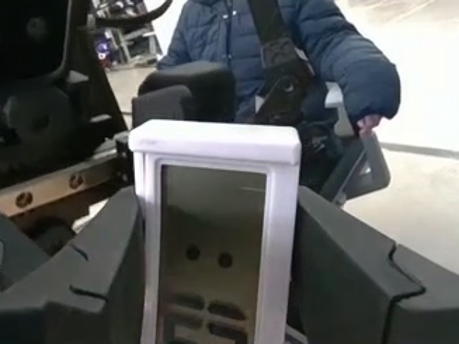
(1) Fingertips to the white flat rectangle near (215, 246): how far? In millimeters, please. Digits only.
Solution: 20
